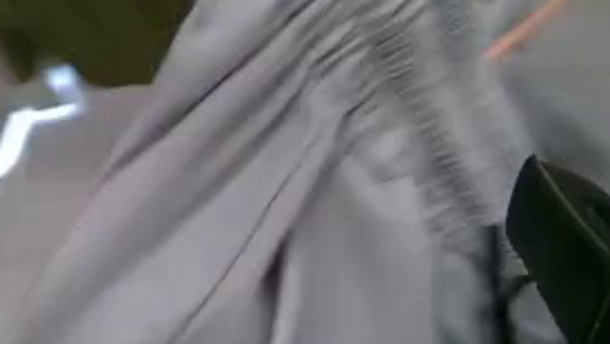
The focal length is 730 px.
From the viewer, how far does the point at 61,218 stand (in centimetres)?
148.3

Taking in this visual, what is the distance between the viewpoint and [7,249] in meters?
1.484

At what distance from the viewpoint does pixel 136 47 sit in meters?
0.926

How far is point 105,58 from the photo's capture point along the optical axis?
3.116 feet

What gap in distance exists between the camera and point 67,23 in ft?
2.880
